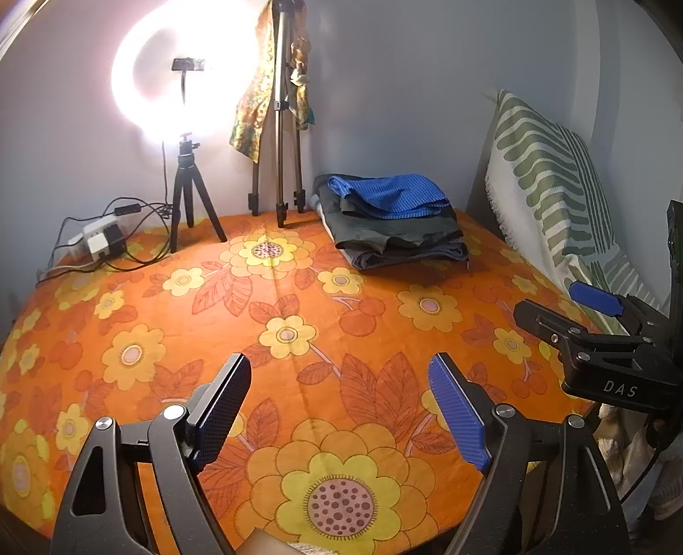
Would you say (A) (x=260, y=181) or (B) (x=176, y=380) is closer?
(B) (x=176, y=380)

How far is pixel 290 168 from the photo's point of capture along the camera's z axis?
0.565m

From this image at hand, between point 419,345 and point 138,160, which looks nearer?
point 419,345

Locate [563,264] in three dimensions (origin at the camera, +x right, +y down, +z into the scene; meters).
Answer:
(0.537, -0.034, 0.497)

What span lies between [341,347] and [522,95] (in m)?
0.924

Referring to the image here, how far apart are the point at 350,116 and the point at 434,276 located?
400 millimetres

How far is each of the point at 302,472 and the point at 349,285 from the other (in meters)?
0.274

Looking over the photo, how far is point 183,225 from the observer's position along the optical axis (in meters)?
0.541

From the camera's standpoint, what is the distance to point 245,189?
563 mm

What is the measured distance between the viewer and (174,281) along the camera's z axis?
38.1cm

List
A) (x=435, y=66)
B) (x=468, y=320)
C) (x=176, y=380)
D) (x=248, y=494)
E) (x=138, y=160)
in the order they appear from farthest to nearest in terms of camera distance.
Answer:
(x=435, y=66) > (x=138, y=160) > (x=468, y=320) > (x=176, y=380) > (x=248, y=494)

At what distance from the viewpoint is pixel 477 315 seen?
37.7 cm

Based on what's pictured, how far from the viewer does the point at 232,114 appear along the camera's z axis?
1.462 feet

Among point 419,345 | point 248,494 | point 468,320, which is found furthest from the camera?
point 468,320

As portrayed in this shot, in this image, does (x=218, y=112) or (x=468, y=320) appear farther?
(x=218, y=112)

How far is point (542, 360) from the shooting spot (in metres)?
0.305

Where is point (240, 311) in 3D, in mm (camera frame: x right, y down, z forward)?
(-134, 45, 343)

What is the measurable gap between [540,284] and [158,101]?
0.862 metres

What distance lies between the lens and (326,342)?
0.316 metres

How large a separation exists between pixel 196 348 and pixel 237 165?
1.337 ft

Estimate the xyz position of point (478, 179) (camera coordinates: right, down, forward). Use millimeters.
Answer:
(421, -304, 725)

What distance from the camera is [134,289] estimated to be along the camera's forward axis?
0.354m

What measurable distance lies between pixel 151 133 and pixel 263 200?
312 millimetres
